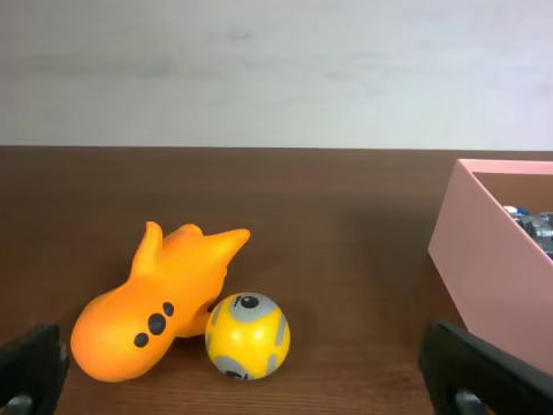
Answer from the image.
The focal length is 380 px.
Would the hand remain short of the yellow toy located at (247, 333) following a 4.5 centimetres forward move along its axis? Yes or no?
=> yes
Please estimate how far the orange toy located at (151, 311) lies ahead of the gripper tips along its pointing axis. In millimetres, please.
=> About 119 millimetres.
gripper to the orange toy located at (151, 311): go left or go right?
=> Left for the orange toy located at (151, 311).
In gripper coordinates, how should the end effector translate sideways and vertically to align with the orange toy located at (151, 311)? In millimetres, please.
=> You'd move 61 millimetres left and 96 millimetres down.
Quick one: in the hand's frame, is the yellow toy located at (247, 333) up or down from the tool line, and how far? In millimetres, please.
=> Shift 105 millimetres down.
